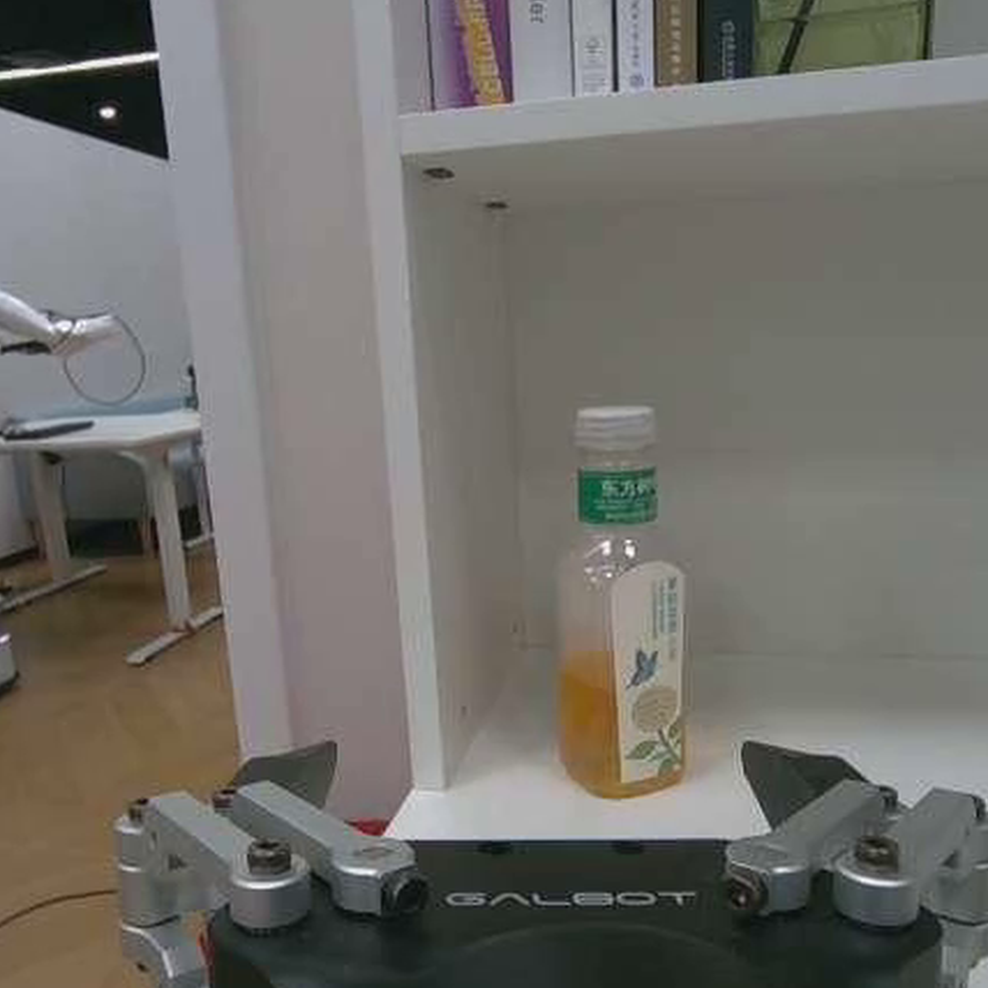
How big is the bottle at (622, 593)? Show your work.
True span ≈ 20.2 cm
Edges: (622, 407), (622, 797)
Span in the image = 797 - 407 = 390 px
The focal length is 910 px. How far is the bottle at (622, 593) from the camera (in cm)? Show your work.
Distance = focal length · true span / span in the image = 910 · 20.2 / 390 = 47.1 cm
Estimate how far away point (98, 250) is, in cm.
469.0
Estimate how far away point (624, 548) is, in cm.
45.9
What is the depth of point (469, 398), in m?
0.550
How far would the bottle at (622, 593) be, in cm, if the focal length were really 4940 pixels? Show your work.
Distance = focal length · true span / span in the image = 4940 · 20.2 / 390 = 255.9 cm
